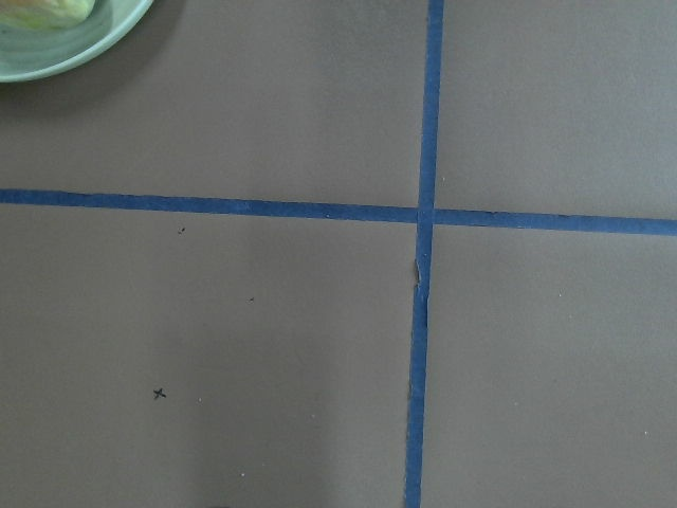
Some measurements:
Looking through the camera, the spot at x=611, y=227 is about 31.7 centimeters away.
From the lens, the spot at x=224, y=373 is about 32.0 centimeters away.
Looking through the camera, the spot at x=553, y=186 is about 31.9 centimeters away.
